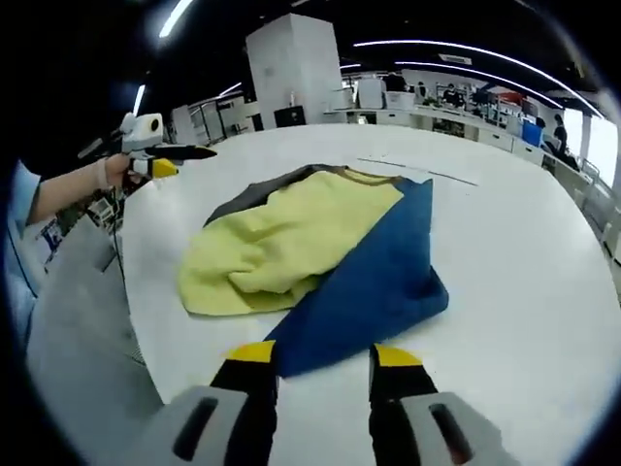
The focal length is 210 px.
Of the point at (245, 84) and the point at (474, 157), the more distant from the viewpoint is the point at (245, 84).
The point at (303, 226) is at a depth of 249 mm.
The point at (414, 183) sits 329 mm from the camera.
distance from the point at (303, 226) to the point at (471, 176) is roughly 411 mm
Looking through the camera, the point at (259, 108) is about 2628 mm away.
